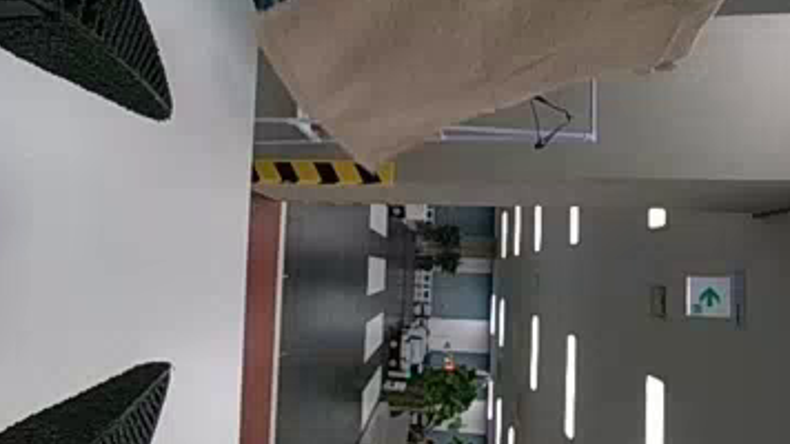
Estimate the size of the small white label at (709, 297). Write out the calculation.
Physical size: about 21.4 cm
Endpoints: (709, 278), (709, 316)
Apparent size = 316 - 278 = 38 px
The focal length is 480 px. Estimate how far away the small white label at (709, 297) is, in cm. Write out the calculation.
Depth = focal length * physical size / apparent size = 480 * 21.4 / 38 = 270.3 cm
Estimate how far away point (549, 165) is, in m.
2.006
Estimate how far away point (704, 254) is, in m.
3.081
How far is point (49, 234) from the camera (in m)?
0.279
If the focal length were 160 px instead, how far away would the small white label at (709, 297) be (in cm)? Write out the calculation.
Depth = focal length * physical size / apparent size = 160 * 21.4 / 38 = 90.1 cm
